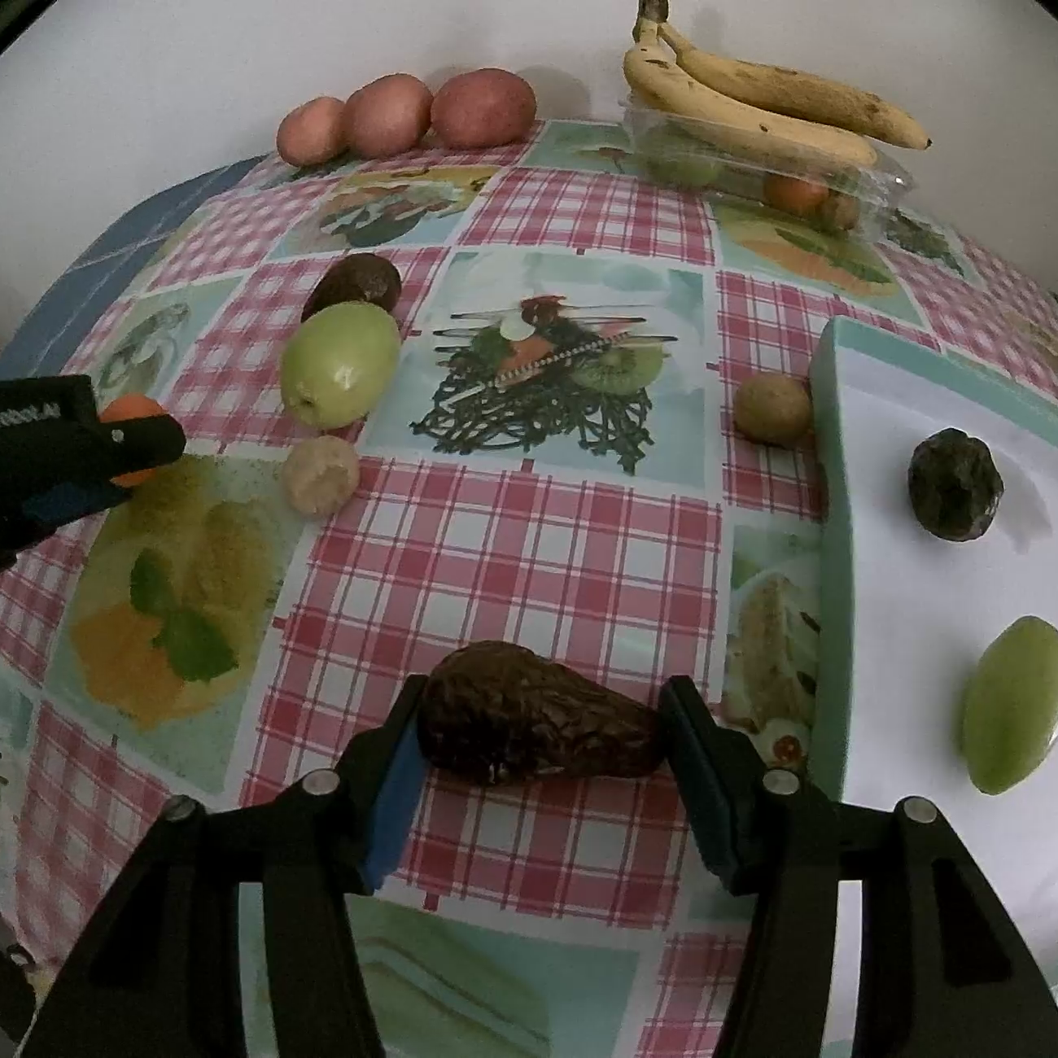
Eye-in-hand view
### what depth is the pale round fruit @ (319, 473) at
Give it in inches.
5.3 inches

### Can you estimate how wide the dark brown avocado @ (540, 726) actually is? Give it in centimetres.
2.7 centimetres

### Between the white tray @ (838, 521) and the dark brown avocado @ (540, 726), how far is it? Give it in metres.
0.097 metres

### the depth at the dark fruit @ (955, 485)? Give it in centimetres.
11.7 centimetres

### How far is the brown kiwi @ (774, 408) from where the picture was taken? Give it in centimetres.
14.2 centimetres

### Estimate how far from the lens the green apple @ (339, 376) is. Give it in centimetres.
14.1 centimetres

